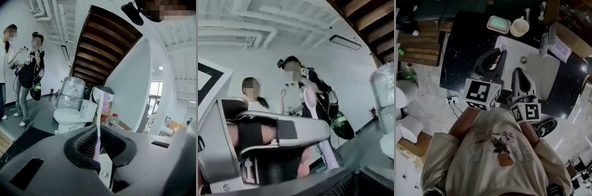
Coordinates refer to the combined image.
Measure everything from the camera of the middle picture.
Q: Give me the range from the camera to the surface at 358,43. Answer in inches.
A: 124.6in.
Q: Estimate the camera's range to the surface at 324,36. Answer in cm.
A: 265.0cm.
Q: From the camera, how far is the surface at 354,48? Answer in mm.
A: 3358mm.
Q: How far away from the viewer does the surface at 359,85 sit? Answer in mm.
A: 3562mm.
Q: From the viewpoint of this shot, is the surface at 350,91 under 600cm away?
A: Yes.
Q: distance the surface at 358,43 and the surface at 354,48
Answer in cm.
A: 22.0cm.
